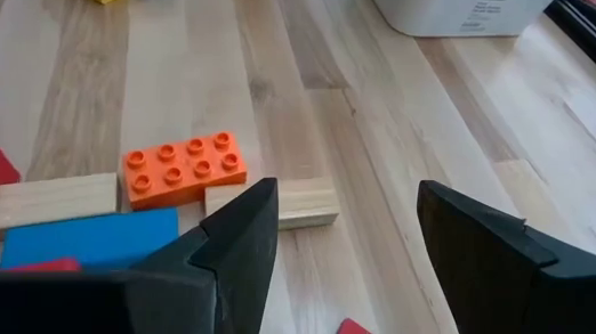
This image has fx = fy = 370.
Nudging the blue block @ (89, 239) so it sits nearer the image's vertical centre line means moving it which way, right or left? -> right
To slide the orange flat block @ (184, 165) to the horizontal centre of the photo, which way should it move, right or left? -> right
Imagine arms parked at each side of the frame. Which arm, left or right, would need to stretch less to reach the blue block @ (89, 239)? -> left
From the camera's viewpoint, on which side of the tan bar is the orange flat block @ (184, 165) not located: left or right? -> right
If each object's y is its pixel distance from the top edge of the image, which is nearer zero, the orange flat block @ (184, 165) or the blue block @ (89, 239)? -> the orange flat block
